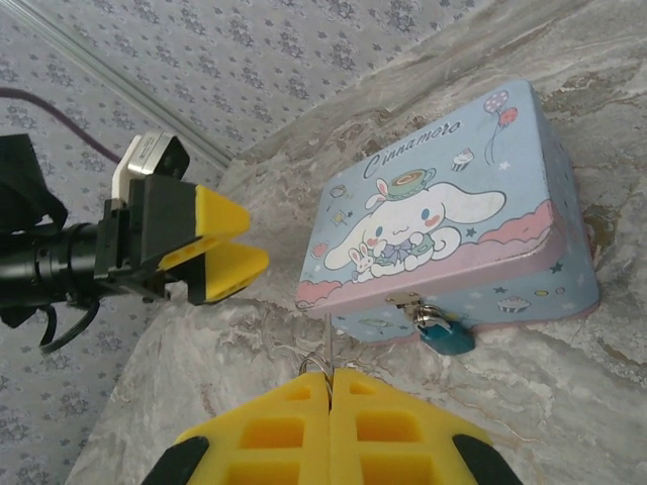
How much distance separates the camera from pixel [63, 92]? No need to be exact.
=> 75 centimeters
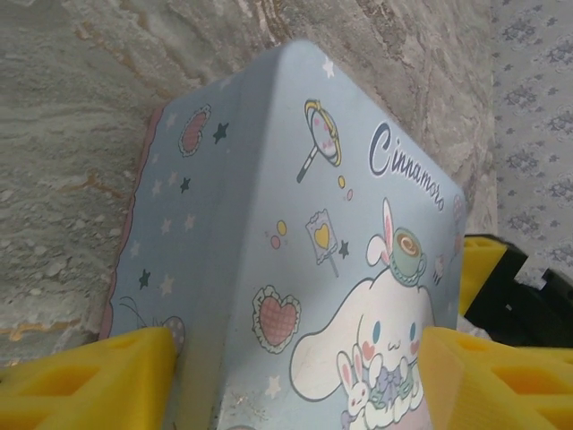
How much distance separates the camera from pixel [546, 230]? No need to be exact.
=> 62 centimeters
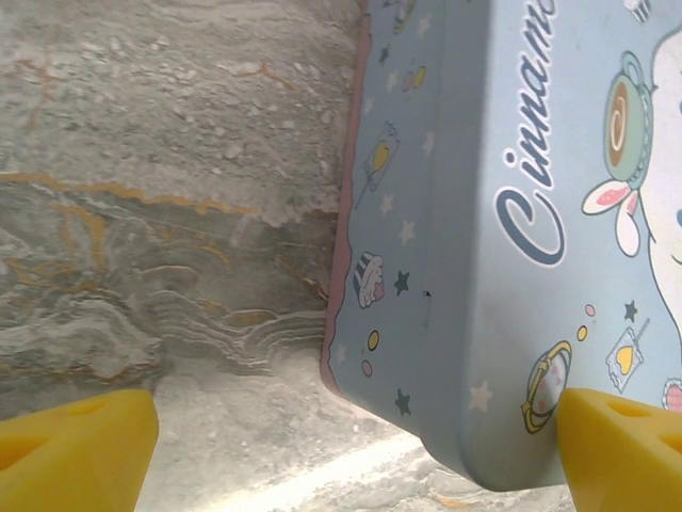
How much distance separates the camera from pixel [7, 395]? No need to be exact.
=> 11 centimeters
